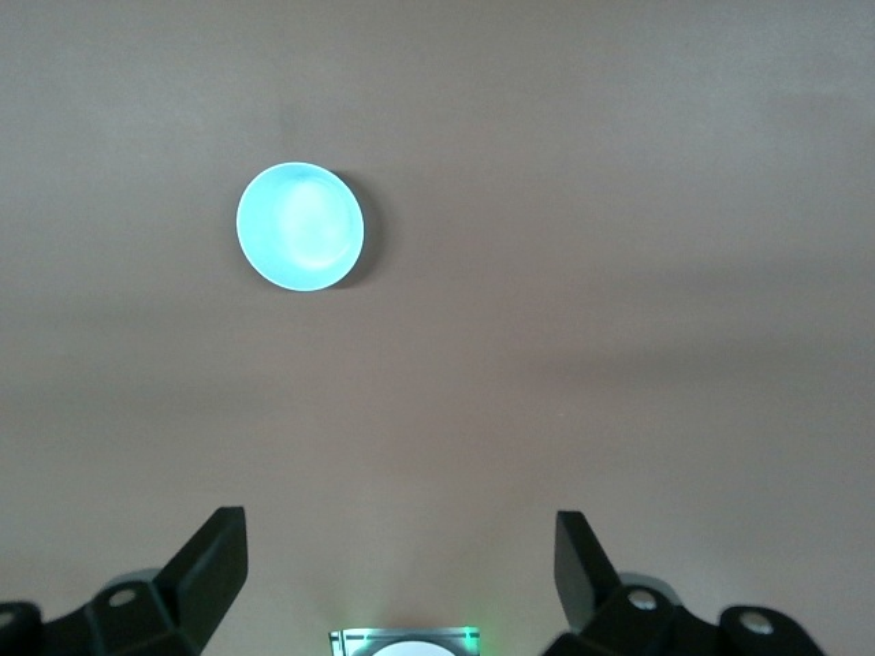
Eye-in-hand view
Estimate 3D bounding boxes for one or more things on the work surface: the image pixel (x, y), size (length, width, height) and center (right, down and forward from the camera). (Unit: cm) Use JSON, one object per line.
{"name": "light blue bowl", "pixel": [298, 224], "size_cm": [12.0, 11.8, 2.6], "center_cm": [-13.5, -9.9, 52.8]}

